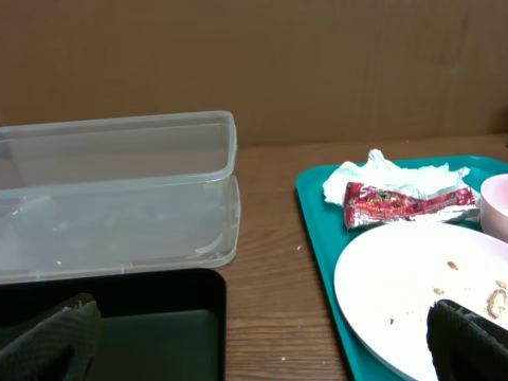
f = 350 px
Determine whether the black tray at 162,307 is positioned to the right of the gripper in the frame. No.
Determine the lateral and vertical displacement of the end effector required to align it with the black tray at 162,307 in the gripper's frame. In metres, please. Shift 0.091 metres to the left and 0.150 metres down.
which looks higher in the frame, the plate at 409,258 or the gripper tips In the frame, the plate at 409,258 appears higher than the gripper tips.
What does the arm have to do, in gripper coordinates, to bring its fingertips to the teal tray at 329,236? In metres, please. The fingertips will meet the teal tray at 329,236 after a gripper-frame move of 0.069 metres to the right, 0.140 metres down and 0.250 metres forward.
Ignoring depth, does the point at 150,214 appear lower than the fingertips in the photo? No.
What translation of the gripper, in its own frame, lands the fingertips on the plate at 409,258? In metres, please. In the end effector's own frame, reaching the plate at 409,258 takes a move of 0.139 metres to the right, 0.133 metres down and 0.201 metres forward.
